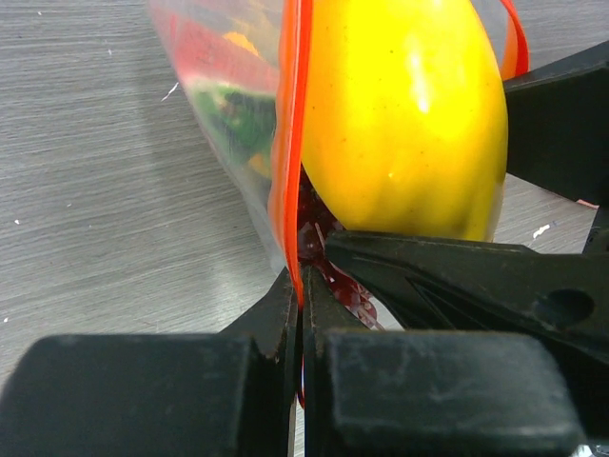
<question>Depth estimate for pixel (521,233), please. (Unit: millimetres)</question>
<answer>448mm</answer>
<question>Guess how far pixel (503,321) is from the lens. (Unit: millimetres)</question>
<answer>77mm</answer>
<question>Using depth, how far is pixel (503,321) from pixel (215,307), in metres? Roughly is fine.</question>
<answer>0.28m</answer>
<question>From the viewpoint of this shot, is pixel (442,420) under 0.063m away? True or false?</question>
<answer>True</answer>
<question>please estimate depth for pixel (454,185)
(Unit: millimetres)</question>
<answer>107mm</answer>
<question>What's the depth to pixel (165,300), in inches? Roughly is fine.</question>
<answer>12in</answer>
